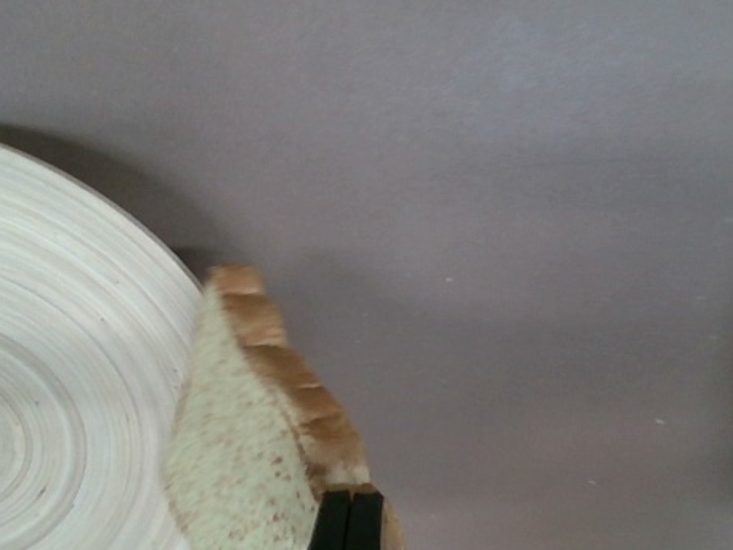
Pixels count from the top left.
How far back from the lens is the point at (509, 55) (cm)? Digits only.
29.6
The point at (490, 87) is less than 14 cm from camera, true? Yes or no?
No.
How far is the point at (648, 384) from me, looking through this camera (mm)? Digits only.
360
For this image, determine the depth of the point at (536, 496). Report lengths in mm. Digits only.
367
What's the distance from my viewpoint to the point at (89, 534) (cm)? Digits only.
30.0
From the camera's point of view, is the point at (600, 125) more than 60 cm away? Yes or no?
No.
